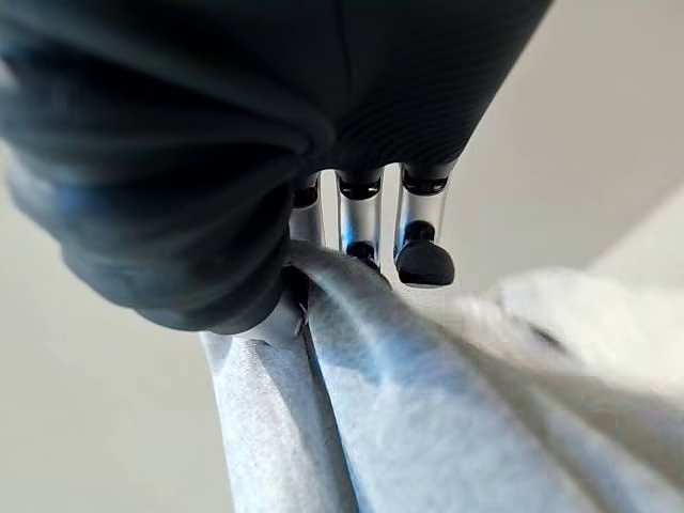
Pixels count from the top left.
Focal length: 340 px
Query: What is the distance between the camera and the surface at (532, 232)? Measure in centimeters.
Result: 42.3cm
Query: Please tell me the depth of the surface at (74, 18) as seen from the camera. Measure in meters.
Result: 0.037m
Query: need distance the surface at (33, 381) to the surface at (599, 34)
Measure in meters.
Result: 0.945m
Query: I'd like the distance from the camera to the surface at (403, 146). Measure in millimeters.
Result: 86mm
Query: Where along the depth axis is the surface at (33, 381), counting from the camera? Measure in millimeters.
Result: 559mm
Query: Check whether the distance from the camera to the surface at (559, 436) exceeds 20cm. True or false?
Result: False
